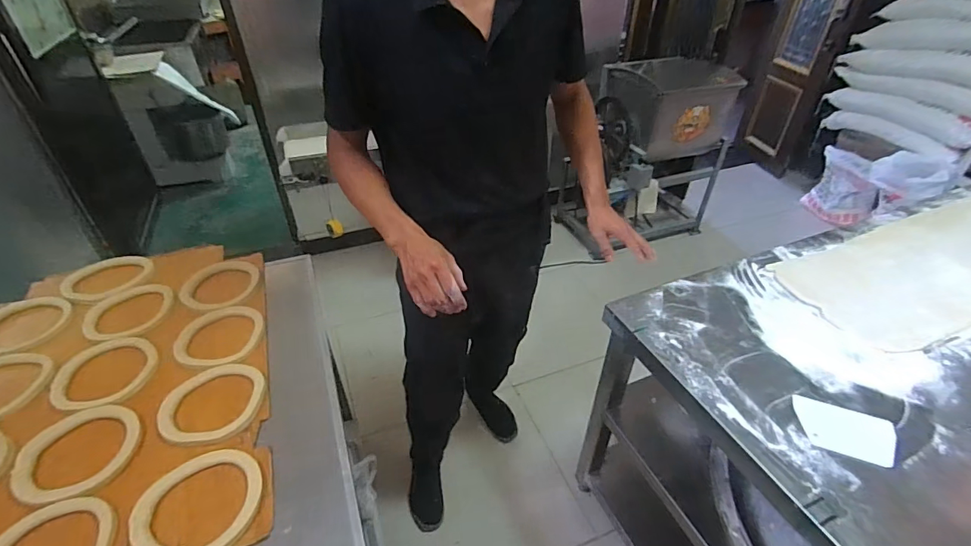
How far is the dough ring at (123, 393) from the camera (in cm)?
84.9
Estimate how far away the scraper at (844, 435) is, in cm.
78.0
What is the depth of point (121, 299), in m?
0.955
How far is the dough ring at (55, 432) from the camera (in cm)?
71.8
